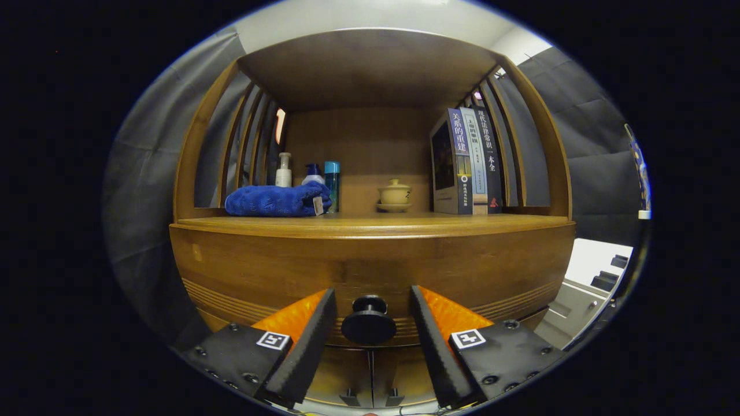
what depth is the drawer @ (x=370, y=268) at
In millimeters, please.
Answer:
150
what depth is the surface at (x=287, y=159) at
In millimeters, please.
Answer:
526
what depth is the surface at (x=329, y=268) at
In millimeters, please.
Answer:
149
what depth is the surface at (x=484, y=147) at
In millimeters, please.
Answer:
329
what depth is the surface at (x=383, y=149) at
In millimeters, please.
Answer:
576
what depth is the surface at (x=288, y=189) at
In millimeters, please.
Answer:
310
Along the viewing direction, how far away is the surface at (x=303, y=190) in millimeters?
Answer:
329
